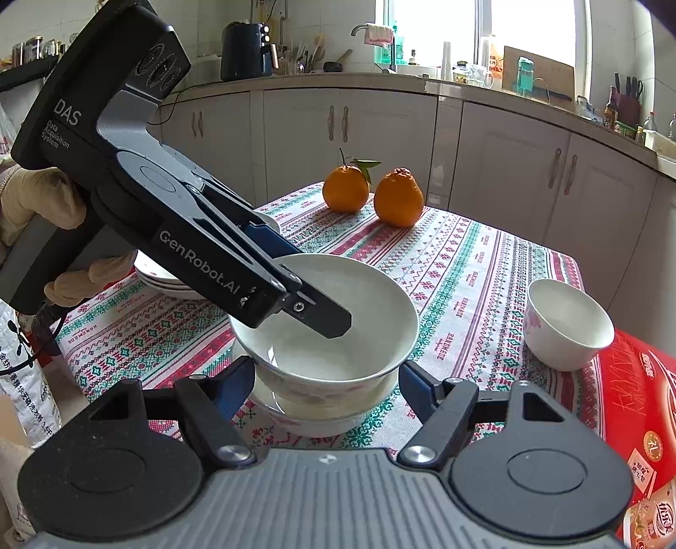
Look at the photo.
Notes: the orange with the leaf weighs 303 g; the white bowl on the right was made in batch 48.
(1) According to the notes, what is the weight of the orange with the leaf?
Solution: The notes say the orange with the leaf weighs 303 g.
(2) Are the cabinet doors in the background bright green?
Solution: No, they're pale grey or white.
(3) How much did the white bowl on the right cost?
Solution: The photo can't show what the bowl cost.
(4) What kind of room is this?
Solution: A kitchen.
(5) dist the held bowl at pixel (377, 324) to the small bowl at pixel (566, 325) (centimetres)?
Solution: 25.3cm.
